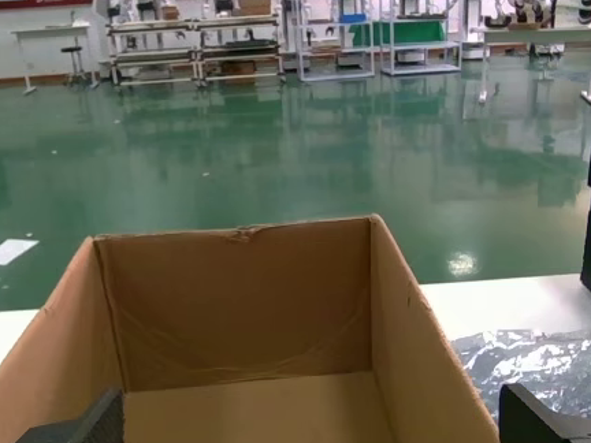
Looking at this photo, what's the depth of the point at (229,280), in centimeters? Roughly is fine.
46 cm
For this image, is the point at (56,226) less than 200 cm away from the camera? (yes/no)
no
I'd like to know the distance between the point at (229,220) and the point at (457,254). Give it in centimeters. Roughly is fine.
123 cm
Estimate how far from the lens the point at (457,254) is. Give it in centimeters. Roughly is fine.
251 cm
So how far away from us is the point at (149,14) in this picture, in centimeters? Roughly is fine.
666 cm
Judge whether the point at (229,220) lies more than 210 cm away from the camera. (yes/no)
yes
